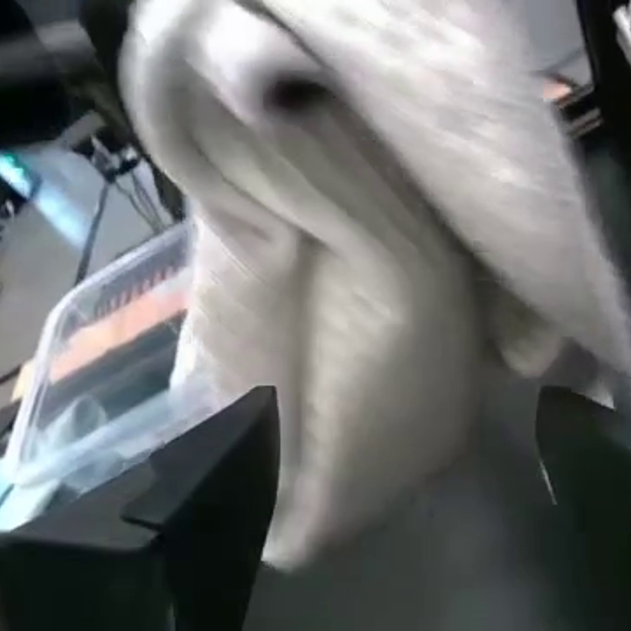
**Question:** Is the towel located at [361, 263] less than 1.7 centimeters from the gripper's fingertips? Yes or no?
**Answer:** no

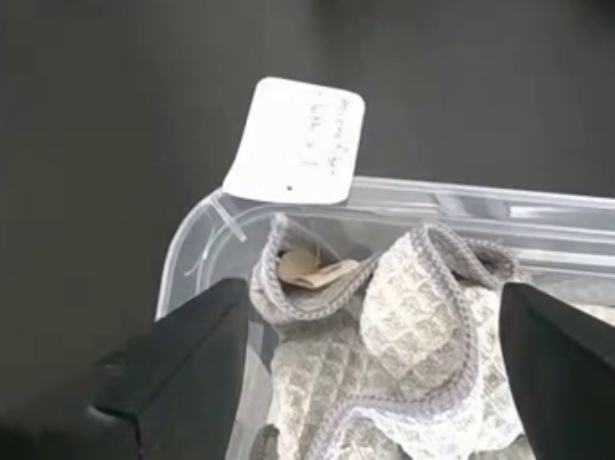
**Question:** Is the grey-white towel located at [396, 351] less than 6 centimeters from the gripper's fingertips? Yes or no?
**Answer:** yes

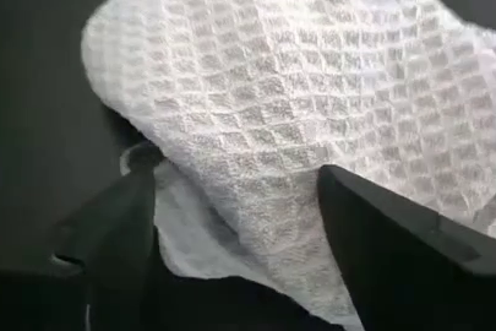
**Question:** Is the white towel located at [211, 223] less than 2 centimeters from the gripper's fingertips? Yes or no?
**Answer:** no

